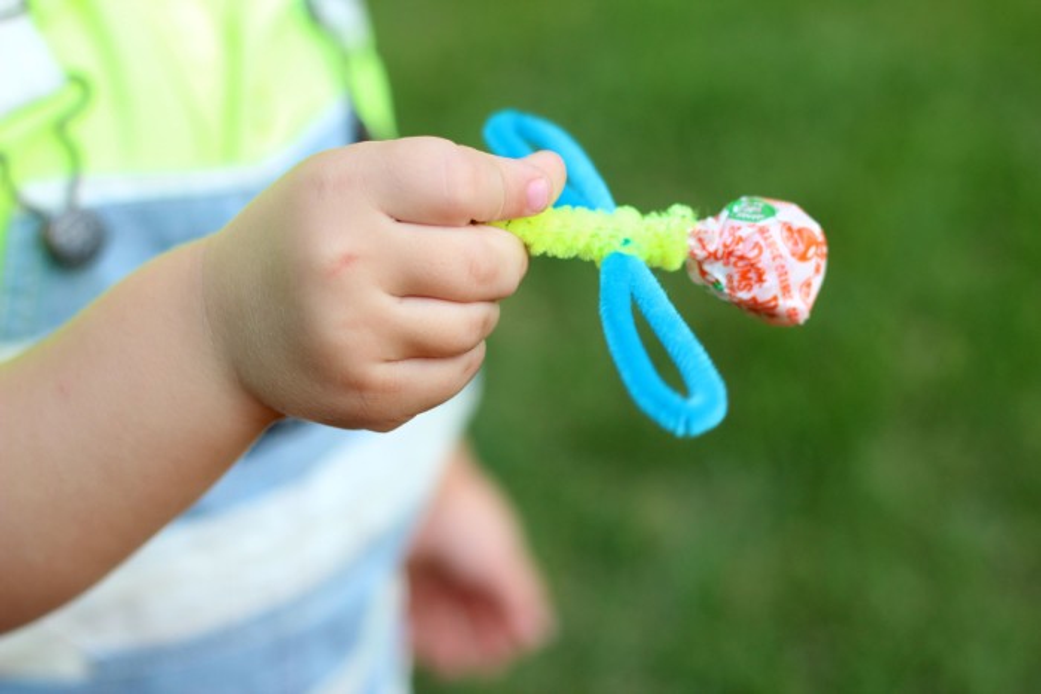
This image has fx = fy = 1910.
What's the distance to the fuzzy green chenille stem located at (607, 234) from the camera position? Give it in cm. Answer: Depth: 35.2 centimeters.
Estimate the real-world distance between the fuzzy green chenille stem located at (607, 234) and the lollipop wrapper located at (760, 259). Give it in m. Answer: Looks like 0.029 meters.
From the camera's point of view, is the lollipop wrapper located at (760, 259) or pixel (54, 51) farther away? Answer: Pixel (54, 51), by depth.
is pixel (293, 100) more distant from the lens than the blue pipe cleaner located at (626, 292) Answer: yep
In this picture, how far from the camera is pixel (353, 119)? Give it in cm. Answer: That's 46.9 centimeters.
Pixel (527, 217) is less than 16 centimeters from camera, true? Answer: nope
